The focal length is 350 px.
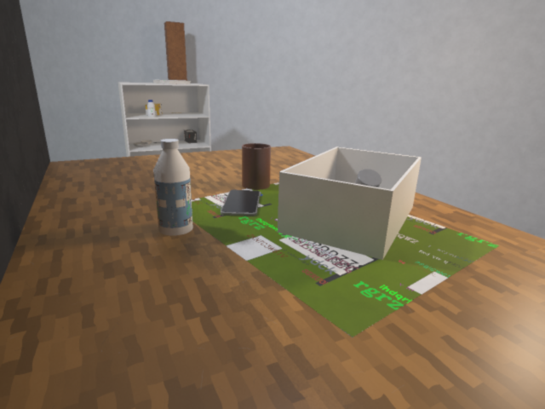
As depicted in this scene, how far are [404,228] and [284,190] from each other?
0.864 ft

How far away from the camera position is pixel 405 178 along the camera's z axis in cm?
63.4

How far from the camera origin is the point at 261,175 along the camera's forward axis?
913 mm

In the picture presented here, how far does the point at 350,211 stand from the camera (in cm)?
58.5

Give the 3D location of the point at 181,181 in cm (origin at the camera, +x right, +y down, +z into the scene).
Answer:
(-16.1, -4.2, 62.2)

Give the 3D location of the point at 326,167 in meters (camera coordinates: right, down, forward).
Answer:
(0.128, -0.088, 0.829)

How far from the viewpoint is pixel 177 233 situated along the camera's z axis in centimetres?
64.8

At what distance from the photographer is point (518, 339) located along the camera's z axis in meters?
0.409

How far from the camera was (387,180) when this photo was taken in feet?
2.737

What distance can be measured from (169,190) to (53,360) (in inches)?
12.59

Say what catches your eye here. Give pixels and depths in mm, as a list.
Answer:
- phone (241, 203): 798 mm
- mug (255, 166): 900 mm
- bottle (173, 191): 619 mm

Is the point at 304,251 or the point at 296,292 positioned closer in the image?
the point at 296,292

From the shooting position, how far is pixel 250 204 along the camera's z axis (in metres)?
0.794

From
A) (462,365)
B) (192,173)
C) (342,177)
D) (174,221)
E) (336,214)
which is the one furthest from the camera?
(192,173)

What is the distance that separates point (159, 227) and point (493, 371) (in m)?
0.545

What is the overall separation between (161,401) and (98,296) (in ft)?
0.675

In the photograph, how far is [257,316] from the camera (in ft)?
1.429

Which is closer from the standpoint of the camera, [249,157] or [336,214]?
[336,214]
